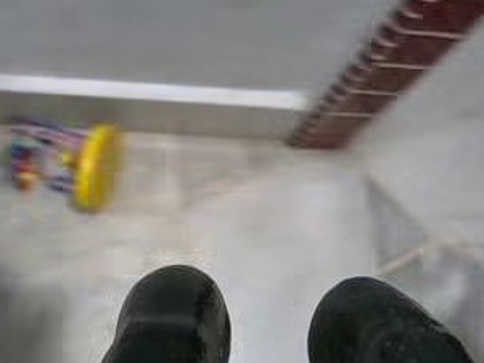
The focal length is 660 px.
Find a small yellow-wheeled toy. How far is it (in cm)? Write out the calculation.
Pixel: (61, 161)
Edge pixels: (8, 146), (116, 172)
Apparent size = √((116 - 8)² + (172 - 146)²) = 111 px
Real size ≈ 11.2 cm
Distance from the camera = focal length × real size / apparent size = 660 × 11.2 / 111 = 66.6 cm
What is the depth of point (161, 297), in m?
0.089
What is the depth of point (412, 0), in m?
0.444
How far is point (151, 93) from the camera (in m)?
0.624
